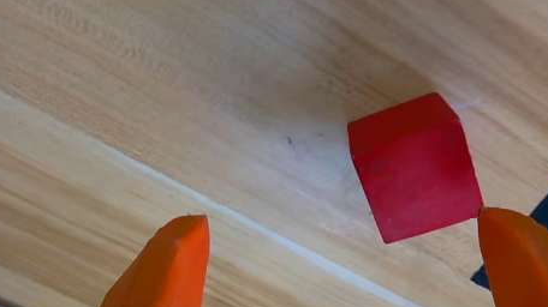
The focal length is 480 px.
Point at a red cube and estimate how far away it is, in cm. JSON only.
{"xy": [410, 156], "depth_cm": 16.6}
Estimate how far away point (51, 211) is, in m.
0.227
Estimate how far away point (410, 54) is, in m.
0.191
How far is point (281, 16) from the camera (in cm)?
18.6
